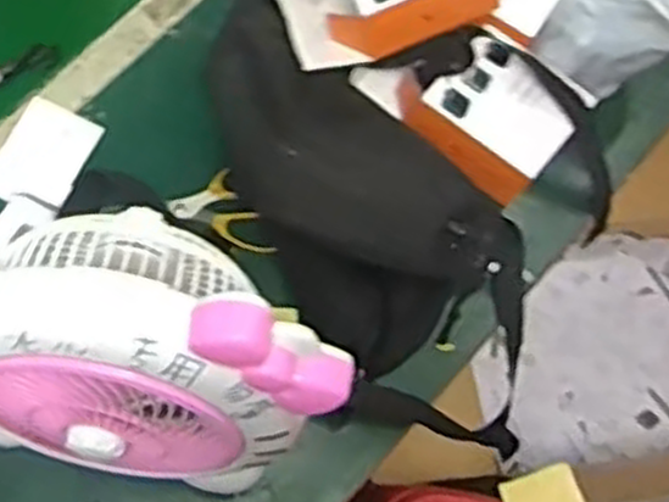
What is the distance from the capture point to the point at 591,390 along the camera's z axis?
1.492 metres

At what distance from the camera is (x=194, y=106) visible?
839mm

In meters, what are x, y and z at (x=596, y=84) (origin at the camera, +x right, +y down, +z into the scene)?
(0.213, -0.142, 0.864)

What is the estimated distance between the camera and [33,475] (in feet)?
2.261

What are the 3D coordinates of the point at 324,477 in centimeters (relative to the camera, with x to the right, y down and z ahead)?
(-1.1, 17.4, 73.8)

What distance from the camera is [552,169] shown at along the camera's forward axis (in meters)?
0.842

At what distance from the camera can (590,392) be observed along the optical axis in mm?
1489

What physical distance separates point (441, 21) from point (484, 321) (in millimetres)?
250

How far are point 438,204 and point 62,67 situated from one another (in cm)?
35.2

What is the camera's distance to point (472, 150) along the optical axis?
0.848m

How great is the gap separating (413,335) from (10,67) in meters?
0.424

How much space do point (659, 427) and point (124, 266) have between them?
1.109 metres

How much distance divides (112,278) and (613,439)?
3.525 feet

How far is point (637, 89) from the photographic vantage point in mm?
906

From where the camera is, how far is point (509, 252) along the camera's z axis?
82.0 centimetres

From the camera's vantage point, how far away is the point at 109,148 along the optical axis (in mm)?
809

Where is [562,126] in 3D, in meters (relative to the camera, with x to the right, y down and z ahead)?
(0.178, -0.102, 0.824)

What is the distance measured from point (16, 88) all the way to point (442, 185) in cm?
38.1
